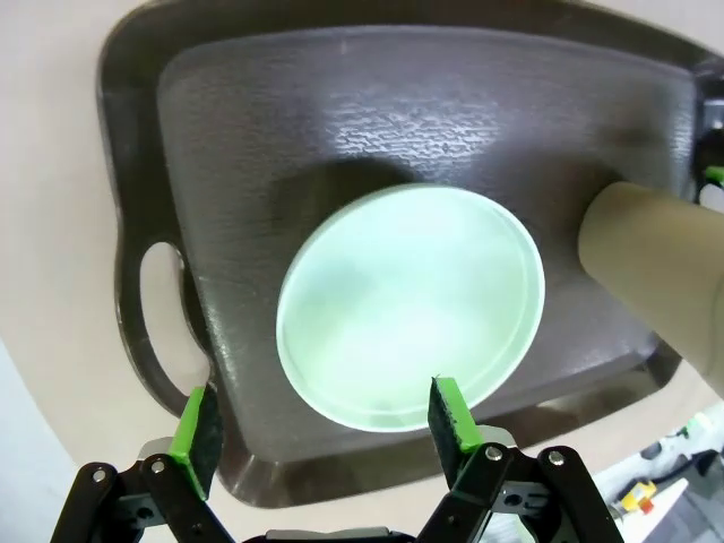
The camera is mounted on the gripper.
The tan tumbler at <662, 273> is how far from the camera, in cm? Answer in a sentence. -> The z-distance from the camera to the tan tumbler at <662, 273> is 16.5 centimeters.
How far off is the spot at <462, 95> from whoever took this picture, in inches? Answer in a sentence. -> The spot at <462, 95> lies at roughly 7.1 inches from the camera.
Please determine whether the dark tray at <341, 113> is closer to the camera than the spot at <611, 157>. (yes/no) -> yes
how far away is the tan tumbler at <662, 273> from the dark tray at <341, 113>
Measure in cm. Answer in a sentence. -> Taking depth into account, the dark tray at <341, 113> and the tan tumbler at <662, 273> are 17.3 centimeters apart.
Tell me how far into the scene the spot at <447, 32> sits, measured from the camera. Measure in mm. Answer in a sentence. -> From where the picture was taken, the spot at <447, 32> is about 166 millimeters away.
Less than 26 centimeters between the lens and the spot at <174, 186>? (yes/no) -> yes
